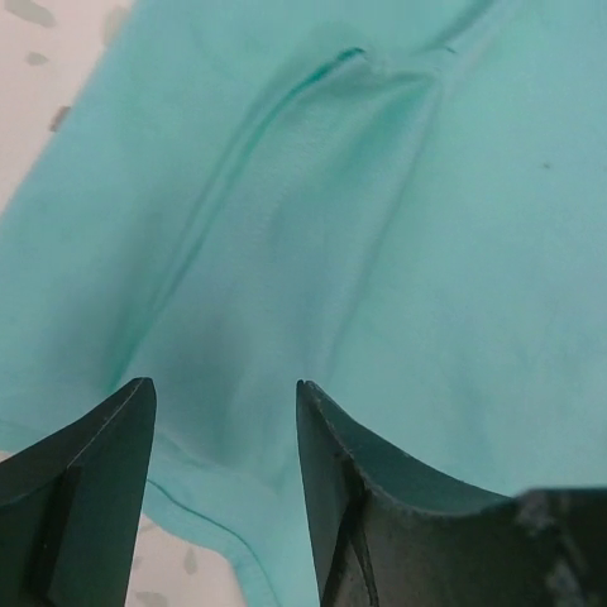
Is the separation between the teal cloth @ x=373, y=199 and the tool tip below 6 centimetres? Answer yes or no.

No

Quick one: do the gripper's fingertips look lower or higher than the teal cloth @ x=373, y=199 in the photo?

Lower

